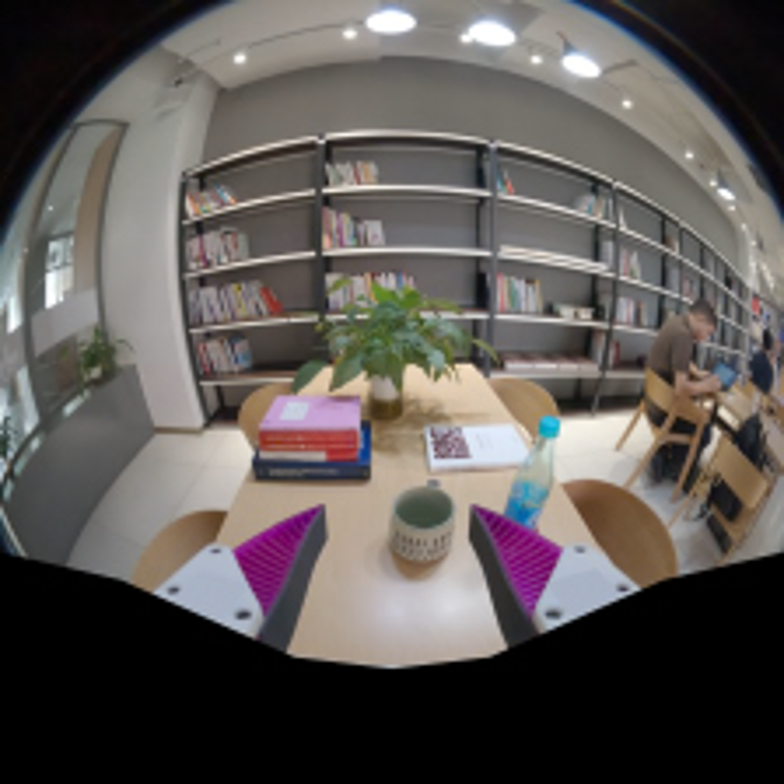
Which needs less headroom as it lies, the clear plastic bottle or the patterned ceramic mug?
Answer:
The patterned ceramic mug.
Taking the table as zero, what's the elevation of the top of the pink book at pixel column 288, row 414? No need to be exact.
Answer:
12 cm.
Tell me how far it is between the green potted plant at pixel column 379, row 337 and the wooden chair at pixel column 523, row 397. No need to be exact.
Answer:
70 cm.
